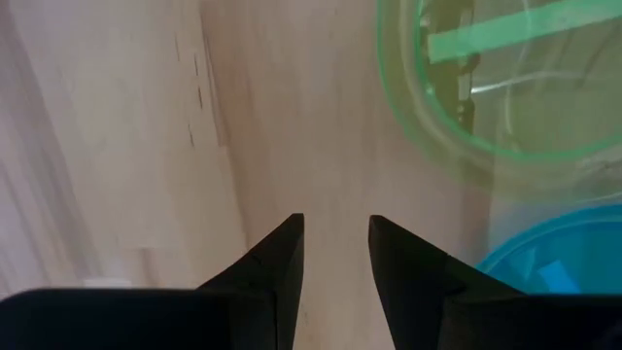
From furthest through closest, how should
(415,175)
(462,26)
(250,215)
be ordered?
(250,215), (415,175), (462,26)

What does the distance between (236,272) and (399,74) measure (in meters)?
0.120

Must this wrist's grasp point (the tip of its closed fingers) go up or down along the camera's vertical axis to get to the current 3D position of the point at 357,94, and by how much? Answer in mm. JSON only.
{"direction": "up", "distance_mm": 59}

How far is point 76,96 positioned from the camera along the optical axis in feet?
0.574

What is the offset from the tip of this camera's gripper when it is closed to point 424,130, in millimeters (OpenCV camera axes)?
(44, -42, 43)

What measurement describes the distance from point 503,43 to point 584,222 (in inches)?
3.80

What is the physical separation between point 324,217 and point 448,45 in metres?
0.103

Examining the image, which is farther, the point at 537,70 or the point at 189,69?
the point at 189,69

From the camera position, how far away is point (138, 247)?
19.9cm

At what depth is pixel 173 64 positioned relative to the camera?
161mm

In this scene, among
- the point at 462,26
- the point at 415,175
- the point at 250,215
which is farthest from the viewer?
the point at 250,215

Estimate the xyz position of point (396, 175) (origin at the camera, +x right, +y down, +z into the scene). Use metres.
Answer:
(0.042, -0.001, 0.161)

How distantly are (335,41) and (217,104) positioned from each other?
0.223 feet

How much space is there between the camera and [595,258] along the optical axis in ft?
0.518

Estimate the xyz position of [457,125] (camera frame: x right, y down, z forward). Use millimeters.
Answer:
(68, -25, 149)

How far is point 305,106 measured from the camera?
6.19 inches

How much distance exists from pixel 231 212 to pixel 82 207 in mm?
100

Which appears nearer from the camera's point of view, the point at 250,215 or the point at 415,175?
the point at 415,175

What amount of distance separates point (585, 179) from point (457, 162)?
0.194ft

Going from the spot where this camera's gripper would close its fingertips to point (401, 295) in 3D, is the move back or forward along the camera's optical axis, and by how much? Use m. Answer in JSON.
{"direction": "back", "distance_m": 0.031}

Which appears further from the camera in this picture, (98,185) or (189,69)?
(98,185)

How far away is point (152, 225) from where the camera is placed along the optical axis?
193 millimetres

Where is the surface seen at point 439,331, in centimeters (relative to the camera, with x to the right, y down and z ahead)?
(2.5, 3.0, 6.1)

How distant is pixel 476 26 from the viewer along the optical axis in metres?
0.136

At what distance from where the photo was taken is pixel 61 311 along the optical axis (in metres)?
0.034

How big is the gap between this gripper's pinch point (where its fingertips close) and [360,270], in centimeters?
8.1

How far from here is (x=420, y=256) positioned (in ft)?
0.243
